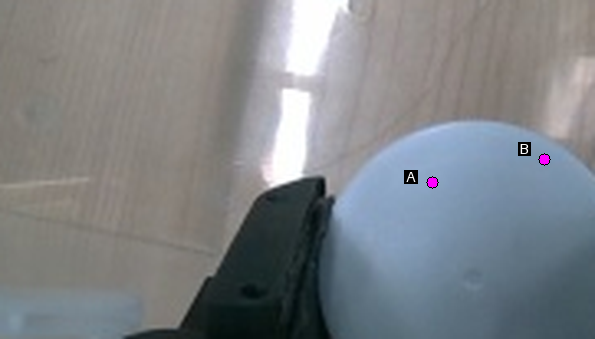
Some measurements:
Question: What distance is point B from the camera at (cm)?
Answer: 8.6 cm

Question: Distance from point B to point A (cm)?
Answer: 1.4 cm

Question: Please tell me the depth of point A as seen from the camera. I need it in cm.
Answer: 8.7 cm

